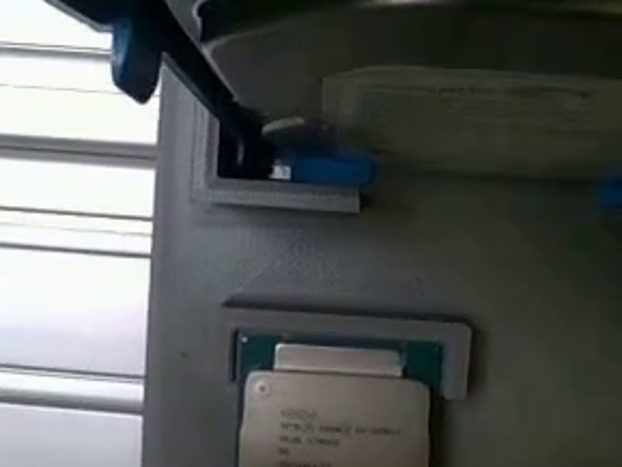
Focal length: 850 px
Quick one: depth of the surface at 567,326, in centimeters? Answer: 19.6 cm
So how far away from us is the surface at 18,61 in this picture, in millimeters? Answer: 204 mm
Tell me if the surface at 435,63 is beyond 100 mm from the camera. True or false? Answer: false
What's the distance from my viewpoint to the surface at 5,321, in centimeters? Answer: 20.5 cm
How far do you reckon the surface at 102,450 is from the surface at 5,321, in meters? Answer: 0.040 m
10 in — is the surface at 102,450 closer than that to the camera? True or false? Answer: true
